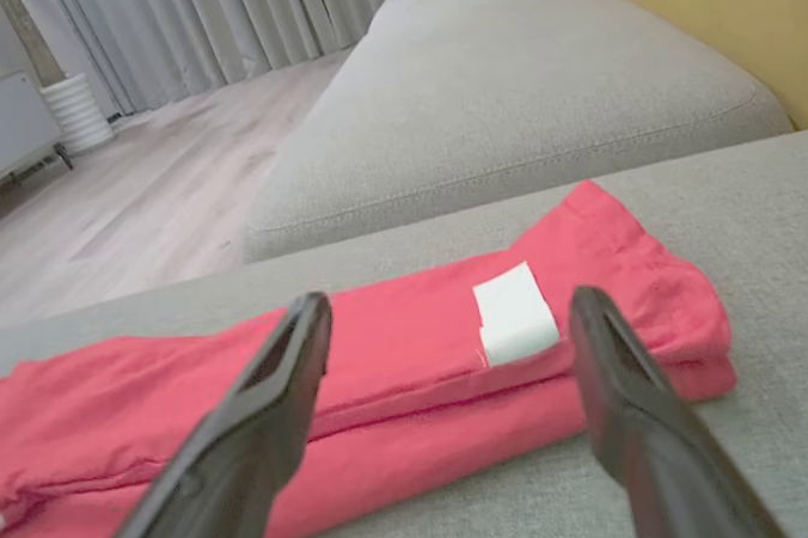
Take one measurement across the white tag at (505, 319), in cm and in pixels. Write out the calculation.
Real size ≈ 2.6 cm
Edge pixels: (480, 332), (544, 301)
Size in pixels = √((544 − 480)² + (332 − 301)²) = 71 px
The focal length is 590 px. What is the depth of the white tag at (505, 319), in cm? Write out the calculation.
Depth = focal length × real size ÷ size in pixels = 590 × 2.6 ÷ 71 = 21.6 cm
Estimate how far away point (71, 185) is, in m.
2.519
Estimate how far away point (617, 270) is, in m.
0.221
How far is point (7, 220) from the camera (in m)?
2.355
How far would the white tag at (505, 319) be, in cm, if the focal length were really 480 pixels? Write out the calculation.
Depth = focal length × real size ÷ size in pixels = 480 × 2.6 ÷ 71 = 17.6 cm
